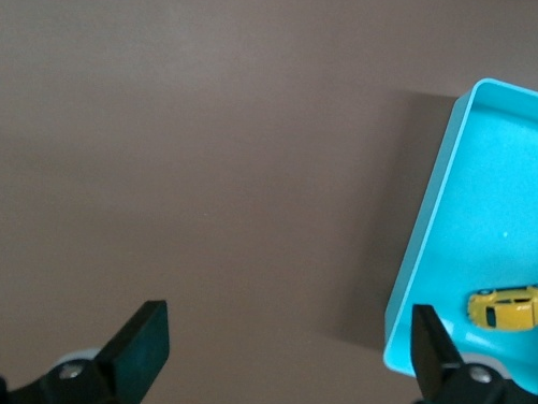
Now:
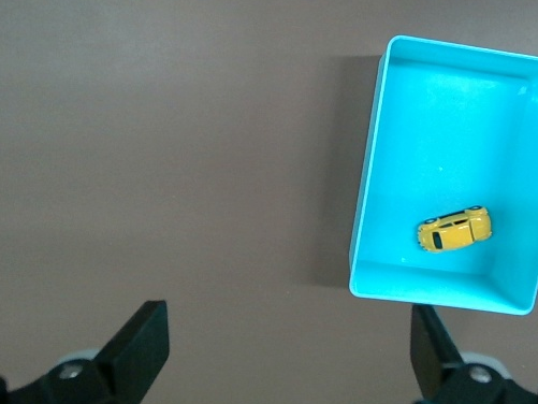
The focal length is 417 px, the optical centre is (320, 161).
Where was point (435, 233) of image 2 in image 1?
[489, 308]
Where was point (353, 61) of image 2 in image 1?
[425, 99]
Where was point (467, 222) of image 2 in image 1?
[529, 303]
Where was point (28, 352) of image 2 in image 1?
[25, 353]
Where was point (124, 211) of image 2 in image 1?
[151, 220]
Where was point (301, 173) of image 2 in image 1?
[347, 212]
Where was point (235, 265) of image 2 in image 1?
[258, 301]
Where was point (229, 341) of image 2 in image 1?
[236, 383]
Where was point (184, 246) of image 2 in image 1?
[206, 270]
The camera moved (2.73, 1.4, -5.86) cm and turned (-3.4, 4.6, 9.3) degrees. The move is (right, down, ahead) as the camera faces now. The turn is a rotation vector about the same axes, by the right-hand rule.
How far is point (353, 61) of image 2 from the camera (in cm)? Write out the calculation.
Match in image 1: (425, 99)
Lens distortion: small
Without the rotation = (425, 99) rotated by (3.4, -4.6, -9.3) degrees = (378, 61)
Shift in x = 378 - 353 = 25 px
Pixels from centre = 378 - 320 = 58 px
Depth = (focal length * move right - pixels from centre * move ahead) / shift = (417 * 2.73 - 58 * (-5.86)) / 25 = (1138.41 - (-339.88)) / 25 = 1478.29 / 25 = 59.1 cm
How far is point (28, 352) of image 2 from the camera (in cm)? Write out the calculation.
Match in image 1: (25, 353)
Lens distortion: small
Without the rotation = (25, 353) rotated by (3.4, -4.6, -9.3) degrees = (17, 383)
Shift in y = 383 - 352 = 31 px
Pixels from centre = 383 - 161 = 222 px
Depth = (focal length * move down - pixels from centre * move ahead) / shift = (417 * 1.4 - 222 * (-5.86)) / 31 = (583.8 - (-1300.92)) / 31 = 1884.72 / 31 = 60.8 cm
